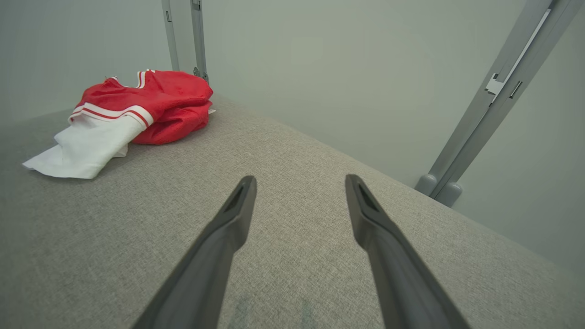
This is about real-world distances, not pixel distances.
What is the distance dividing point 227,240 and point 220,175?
198mm

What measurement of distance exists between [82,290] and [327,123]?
0.626 metres

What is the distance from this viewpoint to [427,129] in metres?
0.525

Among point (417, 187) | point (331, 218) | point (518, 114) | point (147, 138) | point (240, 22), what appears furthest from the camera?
point (240, 22)

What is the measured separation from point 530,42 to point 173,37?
1021 millimetres

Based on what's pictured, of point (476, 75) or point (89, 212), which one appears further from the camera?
point (476, 75)

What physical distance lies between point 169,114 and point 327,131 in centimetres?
48.5

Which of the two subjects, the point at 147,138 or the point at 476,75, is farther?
the point at 476,75

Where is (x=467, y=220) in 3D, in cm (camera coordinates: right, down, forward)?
(21.6, 7.1, 27.3)

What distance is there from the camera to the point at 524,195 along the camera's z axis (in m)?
0.460

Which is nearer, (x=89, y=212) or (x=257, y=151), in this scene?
(x=89, y=212)

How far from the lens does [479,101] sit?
44.7 cm

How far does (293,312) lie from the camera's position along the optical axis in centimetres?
15.7

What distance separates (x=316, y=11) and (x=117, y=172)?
583mm

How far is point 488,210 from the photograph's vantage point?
0.515 m

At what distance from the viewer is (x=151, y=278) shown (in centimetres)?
16.6

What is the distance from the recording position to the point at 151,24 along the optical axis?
2.503 ft

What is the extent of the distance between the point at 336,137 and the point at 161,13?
2.473 feet

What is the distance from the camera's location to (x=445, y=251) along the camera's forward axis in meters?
0.221

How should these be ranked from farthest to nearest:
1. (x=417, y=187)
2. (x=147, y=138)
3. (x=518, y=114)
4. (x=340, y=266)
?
(x=417, y=187) > (x=518, y=114) > (x=147, y=138) > (x=340, y=266)

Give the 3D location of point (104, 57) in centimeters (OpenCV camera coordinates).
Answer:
(-60.4, -34.0, 70.2)

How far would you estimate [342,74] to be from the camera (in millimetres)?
600

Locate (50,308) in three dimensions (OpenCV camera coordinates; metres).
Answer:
(-0.167, 0.101, 0.144)
